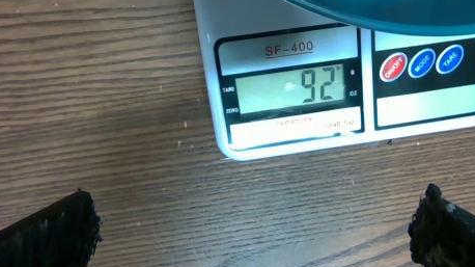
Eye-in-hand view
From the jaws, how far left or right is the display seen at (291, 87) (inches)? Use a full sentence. To be in line with the display seen at (291, 87), the fingertips should slide 0.6 inches to the right.
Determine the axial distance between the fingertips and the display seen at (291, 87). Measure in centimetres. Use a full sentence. The display seen at (291, 87) lies ahead of the gripper tips, along the gripper axis, by 7.6 centimetres.
